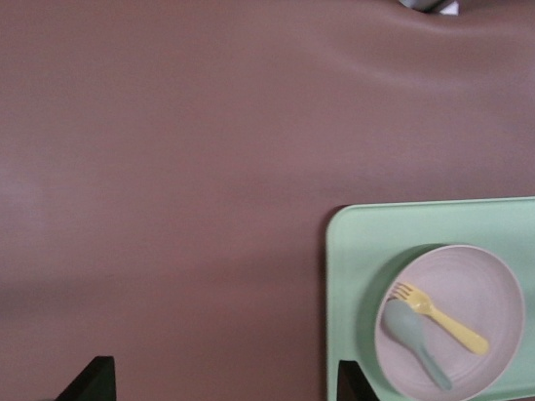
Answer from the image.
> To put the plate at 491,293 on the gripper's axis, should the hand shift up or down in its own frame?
To aim directly at the plate at 491,293, the end effector must shift, in its own frame, down.
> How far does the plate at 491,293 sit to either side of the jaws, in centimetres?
Roughly 30.5cm to the right for the plate at 491,293.
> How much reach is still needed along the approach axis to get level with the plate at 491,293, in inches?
11.6in ahead.
